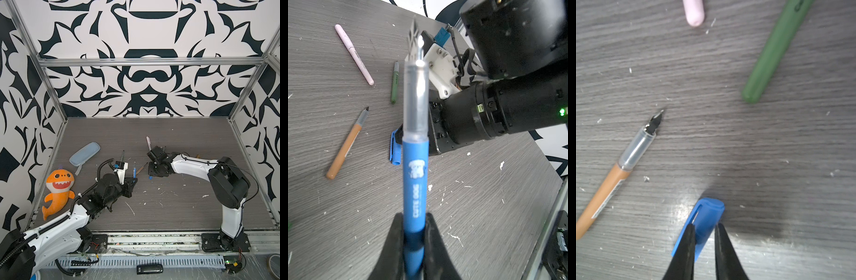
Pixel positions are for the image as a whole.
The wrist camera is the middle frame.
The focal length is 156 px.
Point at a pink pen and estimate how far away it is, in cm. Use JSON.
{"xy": [354, 54], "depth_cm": 30.2}
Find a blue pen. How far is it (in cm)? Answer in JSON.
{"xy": [414, 169], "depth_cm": 6.3}
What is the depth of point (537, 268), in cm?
29.2
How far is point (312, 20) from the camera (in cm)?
30.1
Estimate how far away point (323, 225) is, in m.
0.17
